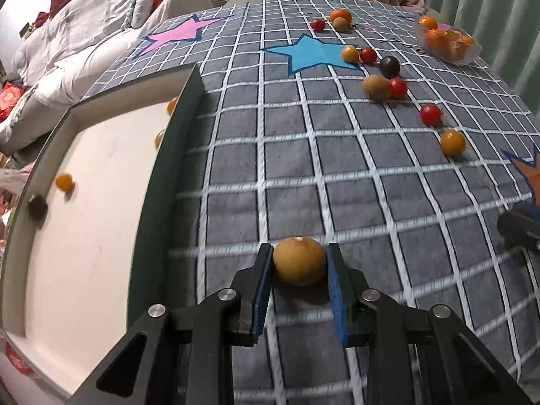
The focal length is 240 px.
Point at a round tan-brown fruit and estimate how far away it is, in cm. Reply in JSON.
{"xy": [299, 261], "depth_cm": 10.5}
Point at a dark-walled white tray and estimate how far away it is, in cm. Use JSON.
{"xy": [168, 172], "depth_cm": 13.9}
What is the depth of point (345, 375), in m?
0.09
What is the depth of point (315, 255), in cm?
10.8
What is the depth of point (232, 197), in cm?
15.0
